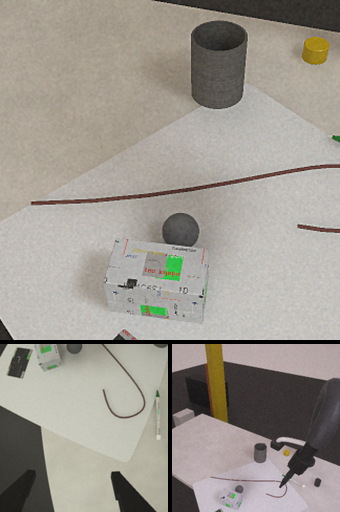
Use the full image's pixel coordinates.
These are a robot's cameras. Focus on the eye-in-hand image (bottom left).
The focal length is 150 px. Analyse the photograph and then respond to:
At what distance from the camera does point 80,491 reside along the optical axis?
0.378 m

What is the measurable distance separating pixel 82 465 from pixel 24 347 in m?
0.356

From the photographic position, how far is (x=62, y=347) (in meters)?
0.346

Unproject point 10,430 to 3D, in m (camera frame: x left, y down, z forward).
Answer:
(0.620, 0.032, 1.142)

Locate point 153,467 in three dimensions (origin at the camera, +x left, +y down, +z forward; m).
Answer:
(-0.195, 0.114, 0.380)

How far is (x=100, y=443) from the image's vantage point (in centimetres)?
36.7

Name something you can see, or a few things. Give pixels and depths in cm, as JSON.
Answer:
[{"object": "marker", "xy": [158, 416], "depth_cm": 35.5}, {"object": "ball", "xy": [74, 346], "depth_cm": 31.1}, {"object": "card", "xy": [19, 362], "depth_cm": 34.5}, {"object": "box", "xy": [46, 349], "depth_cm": 29.2}]

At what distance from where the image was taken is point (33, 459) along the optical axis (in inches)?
45.85

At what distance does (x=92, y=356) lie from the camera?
1.150 ft

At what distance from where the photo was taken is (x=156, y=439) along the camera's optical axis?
1.227 ft

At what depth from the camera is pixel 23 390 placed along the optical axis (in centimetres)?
35.2

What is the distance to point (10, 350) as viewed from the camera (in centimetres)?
34.2
